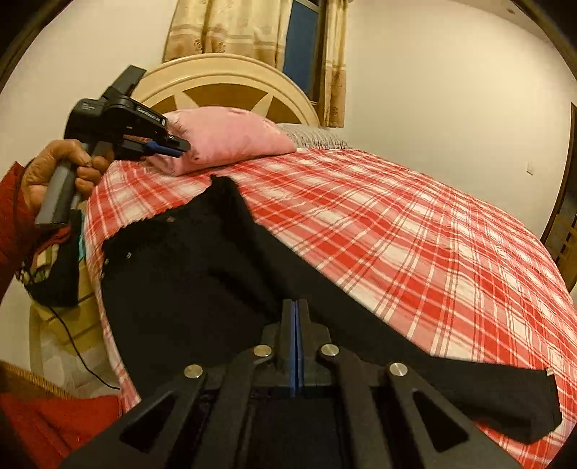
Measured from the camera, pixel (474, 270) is 0.358 metres away.
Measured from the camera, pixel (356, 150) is 1.358 metres away.
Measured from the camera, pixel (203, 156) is 0.629 metres away.
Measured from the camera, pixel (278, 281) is 0.285 metres away.
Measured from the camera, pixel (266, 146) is 0.850 metres away.
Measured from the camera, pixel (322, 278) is 0.322 metres away.
